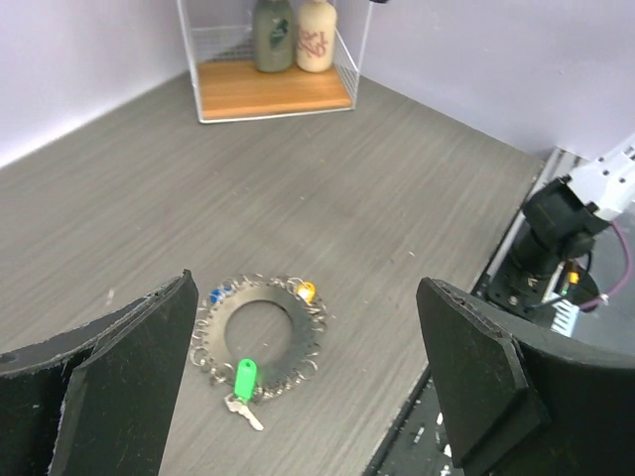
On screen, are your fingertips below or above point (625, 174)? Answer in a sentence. The fingertips appear below point (625, 174) in the photo.
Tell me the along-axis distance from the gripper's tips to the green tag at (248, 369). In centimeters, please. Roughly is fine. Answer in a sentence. The approach depth from the fingertips to the green tag at (248, 369) is about 8 centimeters.
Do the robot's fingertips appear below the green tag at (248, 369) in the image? No.
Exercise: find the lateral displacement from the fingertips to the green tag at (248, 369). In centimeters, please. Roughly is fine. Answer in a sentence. To line the gripper up with the green tag at (248, 369), it needs to move 7 centimeters to the left.
